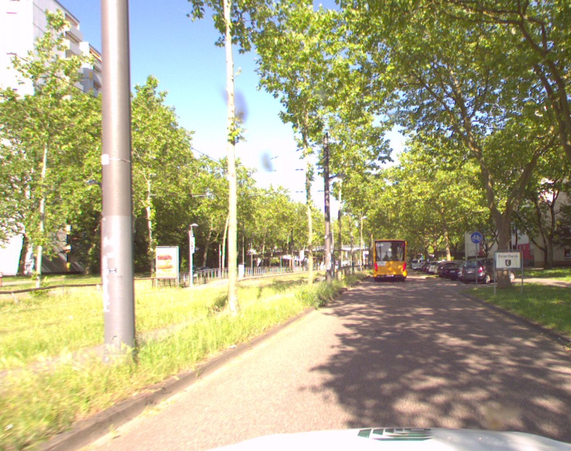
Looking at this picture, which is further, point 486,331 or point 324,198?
point 324,198

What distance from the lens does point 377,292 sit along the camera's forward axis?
21.1 m

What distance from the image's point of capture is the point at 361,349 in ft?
24.4

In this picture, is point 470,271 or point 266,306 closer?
point 266,306

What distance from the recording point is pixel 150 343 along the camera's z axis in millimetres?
6814

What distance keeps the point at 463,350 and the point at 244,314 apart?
15.0 ft

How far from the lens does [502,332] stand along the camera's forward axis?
833cm

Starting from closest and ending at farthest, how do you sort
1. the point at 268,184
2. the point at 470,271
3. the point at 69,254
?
the point at 470,271 → the point at 268,184 → the point at 69,254

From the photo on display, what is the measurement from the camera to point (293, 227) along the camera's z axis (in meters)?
69.9

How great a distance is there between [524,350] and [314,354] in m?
3.48

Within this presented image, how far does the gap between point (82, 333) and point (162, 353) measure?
386 centimetres

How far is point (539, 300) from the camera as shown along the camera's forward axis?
11.5m

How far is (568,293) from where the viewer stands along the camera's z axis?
43.8 feet

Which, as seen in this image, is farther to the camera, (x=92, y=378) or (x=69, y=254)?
(x=69, y=254)

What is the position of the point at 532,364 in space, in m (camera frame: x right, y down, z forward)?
(3.47, 1.94, 5.63)

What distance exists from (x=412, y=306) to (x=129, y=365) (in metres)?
10.2

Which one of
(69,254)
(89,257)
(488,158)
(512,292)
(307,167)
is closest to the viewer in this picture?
(512,292)

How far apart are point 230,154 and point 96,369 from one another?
6122mm

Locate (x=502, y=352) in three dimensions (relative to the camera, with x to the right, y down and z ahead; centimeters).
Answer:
(348, 201, 652)

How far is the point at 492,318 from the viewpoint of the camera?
10377 millimetres

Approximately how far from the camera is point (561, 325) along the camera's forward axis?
7502 mm

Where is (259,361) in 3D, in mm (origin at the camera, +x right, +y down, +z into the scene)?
(-339, 2055, 6998)

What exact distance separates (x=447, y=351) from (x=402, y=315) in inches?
197
